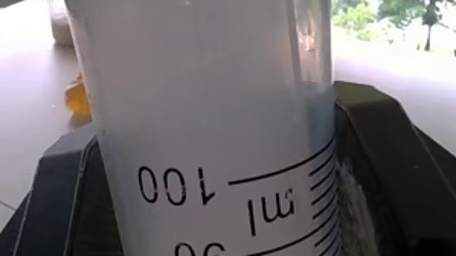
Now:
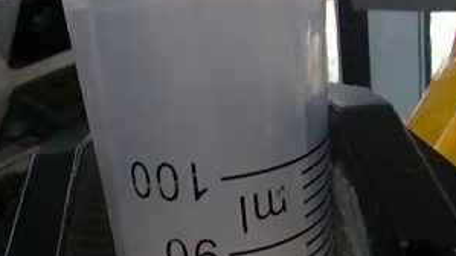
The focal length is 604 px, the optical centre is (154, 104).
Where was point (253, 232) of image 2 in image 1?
moved
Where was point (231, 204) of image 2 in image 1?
moved
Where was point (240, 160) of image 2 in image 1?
moved
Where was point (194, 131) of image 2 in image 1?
moved
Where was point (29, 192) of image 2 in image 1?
on the gripper
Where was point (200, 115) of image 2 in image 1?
moved
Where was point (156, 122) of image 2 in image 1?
moved
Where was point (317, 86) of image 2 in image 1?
on the gripper
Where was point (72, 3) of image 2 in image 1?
on the gripper
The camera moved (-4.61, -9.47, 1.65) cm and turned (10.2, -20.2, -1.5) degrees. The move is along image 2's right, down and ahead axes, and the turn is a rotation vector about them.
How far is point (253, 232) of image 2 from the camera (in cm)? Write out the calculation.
Same point in image 1: it moved, so can't triangulate
Depth ~ 7.8 cm
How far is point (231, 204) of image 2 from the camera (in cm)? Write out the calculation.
Same point in image 1: it moved, so can't triangulate
Depth ~ 7.7 cm
